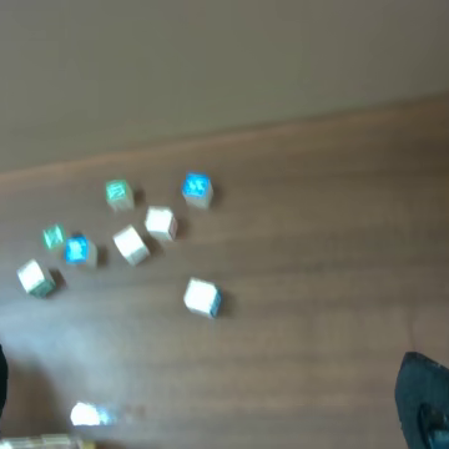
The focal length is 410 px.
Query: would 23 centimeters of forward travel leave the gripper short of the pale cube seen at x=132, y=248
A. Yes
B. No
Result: A.
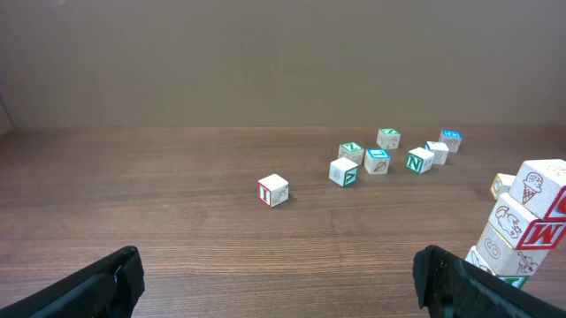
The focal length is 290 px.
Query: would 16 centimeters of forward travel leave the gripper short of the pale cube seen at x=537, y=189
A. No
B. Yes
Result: A.
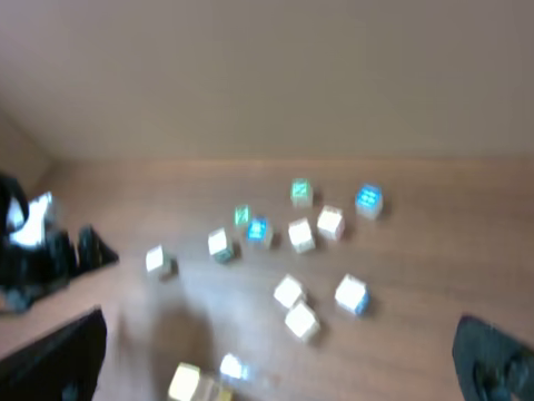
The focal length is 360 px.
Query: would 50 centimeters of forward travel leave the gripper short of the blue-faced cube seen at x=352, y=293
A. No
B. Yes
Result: A.
